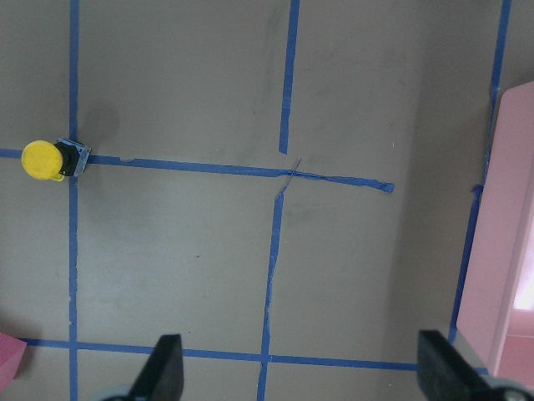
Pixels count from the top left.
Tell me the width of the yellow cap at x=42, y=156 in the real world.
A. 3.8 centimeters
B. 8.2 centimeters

A

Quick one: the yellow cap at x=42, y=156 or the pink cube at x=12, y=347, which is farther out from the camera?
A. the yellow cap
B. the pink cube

B

